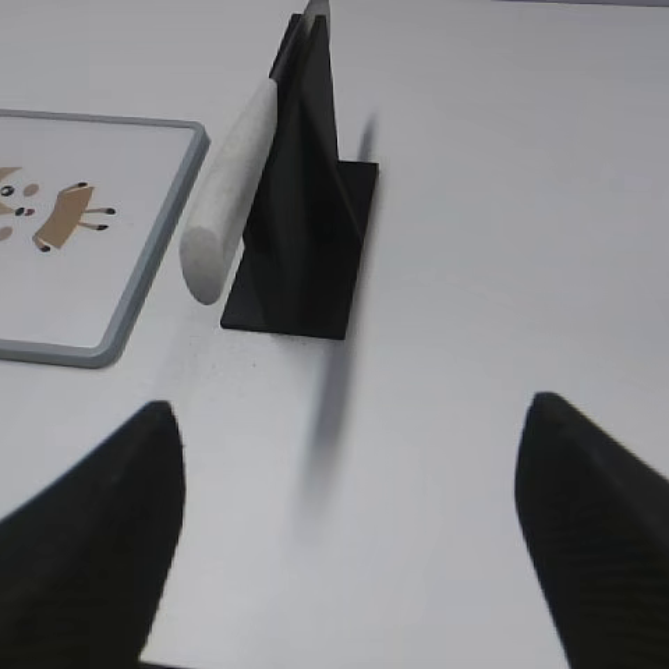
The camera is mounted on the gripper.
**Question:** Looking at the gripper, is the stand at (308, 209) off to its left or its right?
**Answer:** To center on the stand at (308, 209), the arm must translate left.

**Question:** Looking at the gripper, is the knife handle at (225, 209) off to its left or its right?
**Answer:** To center on the knife handle at (225, 209), the arm must translate left.

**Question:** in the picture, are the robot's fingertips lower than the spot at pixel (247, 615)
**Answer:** No.

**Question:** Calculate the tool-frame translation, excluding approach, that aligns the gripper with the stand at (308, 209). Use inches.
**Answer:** To line the gripper up with the stand at (308, 209) in its own frame, it should move 0.8 inches left and 1.7 inches down.

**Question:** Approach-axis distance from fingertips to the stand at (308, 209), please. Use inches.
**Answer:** Along the tool axis, the stand at (308, 209) sits beyond the tool tip by 12.0 inches.

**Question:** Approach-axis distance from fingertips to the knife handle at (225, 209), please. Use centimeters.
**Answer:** The forward offset of the knife handle at (225, 209) from the gripper's fingertips along the tool axis is 17.5 centimeters.

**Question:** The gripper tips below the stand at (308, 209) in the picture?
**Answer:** Yes.

